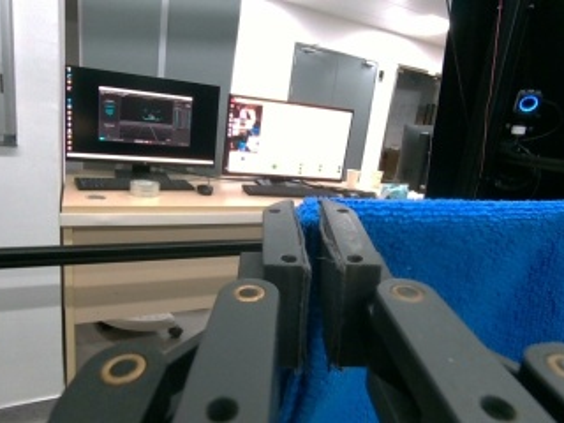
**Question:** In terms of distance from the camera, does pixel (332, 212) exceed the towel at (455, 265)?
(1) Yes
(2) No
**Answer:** 2

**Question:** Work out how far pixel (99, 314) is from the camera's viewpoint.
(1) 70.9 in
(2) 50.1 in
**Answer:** 2

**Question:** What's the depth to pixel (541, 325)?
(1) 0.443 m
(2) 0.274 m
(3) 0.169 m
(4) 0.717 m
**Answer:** 3

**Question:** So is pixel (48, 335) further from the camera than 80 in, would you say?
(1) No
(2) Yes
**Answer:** 1

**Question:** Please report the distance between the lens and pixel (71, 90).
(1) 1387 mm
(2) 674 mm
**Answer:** 1

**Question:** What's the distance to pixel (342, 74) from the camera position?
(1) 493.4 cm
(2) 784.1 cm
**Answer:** 1

